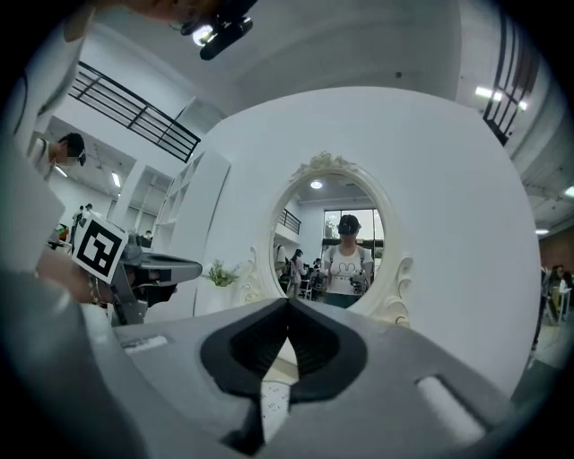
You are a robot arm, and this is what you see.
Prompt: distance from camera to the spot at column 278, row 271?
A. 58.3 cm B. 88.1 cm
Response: A. 58.3 cm

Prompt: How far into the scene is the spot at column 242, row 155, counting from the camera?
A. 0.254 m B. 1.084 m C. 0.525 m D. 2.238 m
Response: B. 1.084 m

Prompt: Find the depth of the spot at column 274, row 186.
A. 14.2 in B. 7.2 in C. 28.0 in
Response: C. 28.0 in

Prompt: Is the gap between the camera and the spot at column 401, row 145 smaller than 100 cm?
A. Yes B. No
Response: A. Yes

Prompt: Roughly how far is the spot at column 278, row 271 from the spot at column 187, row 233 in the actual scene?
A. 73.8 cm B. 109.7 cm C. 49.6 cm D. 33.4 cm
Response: A. 73.8 cm

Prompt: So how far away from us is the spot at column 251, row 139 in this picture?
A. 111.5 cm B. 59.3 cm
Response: A. 111.5 cm

